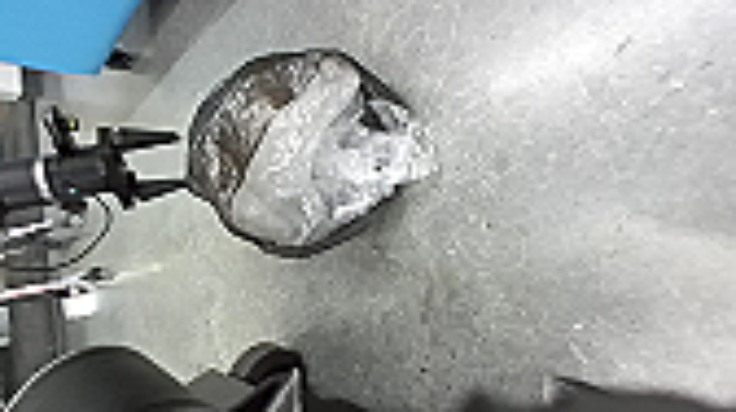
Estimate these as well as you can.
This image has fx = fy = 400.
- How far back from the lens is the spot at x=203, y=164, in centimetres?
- roughly 47.8 cm
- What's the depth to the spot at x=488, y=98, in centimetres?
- roughly 49.1 cm
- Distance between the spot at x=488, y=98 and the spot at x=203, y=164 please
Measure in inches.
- roughly 14.1 in
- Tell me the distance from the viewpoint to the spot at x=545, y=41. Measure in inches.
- roughly 17.7 in
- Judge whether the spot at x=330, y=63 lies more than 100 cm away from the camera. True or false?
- false
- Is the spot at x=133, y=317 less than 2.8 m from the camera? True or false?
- true
